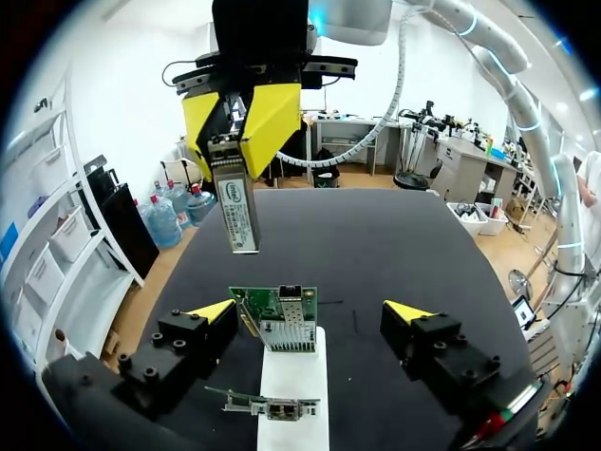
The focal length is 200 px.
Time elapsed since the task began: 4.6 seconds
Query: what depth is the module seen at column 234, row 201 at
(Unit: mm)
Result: 79
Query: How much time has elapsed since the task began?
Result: The time elapsed since the task began is 4.6 seconds.
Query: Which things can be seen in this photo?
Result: The photo shows a dark table, green circuit boards, a white strip, grippers with yellow tips, a white robot arm, shelves with bins, and large water bottles.
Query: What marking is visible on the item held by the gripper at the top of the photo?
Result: A white label with printed text
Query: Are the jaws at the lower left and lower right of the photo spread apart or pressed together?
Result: Spread apart
